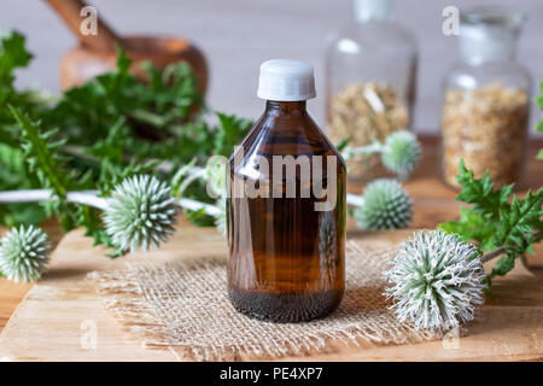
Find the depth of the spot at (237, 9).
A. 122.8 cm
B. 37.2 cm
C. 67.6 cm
A. 122.8 cm
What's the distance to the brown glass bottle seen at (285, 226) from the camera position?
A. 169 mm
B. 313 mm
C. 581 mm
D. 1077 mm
C. 581 mm
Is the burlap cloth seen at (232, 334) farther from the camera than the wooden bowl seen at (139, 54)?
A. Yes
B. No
B. No
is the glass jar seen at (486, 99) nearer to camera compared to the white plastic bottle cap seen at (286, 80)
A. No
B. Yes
A. No
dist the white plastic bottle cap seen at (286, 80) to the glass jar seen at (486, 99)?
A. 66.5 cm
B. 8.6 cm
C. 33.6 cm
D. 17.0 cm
C. 33.6 cm
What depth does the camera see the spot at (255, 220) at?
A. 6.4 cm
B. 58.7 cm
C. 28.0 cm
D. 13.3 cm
B. 58.7 cm
